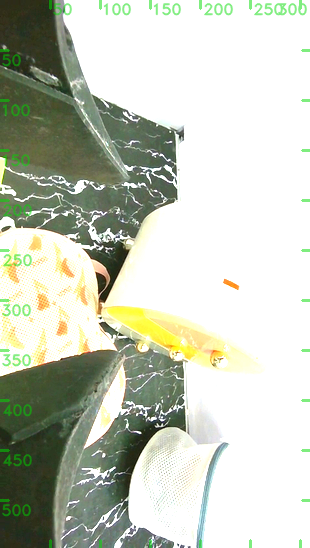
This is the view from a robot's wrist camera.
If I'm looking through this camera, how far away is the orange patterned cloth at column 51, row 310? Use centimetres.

Looks like 37.1 cm.

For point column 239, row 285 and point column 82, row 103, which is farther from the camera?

Farther: point column 239, row 285

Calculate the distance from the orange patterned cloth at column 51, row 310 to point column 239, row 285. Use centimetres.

The distance is about 24.1 cm.

